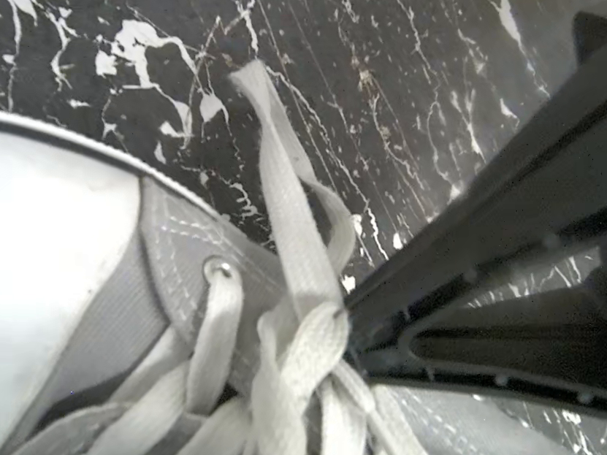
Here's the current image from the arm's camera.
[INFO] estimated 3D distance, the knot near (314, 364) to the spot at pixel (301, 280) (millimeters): 18
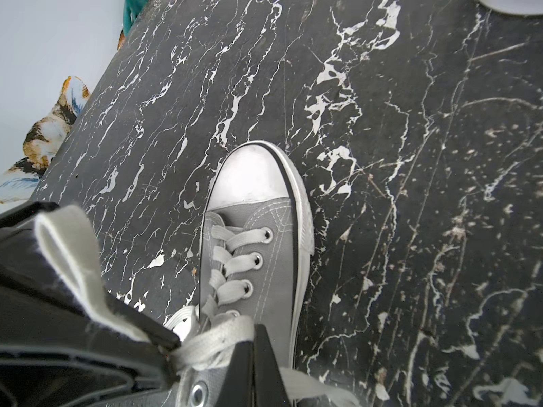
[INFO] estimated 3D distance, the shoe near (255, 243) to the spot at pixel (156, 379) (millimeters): 103
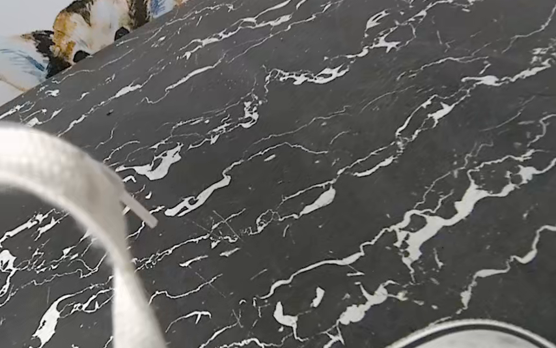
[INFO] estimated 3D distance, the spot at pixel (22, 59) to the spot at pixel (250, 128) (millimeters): 367
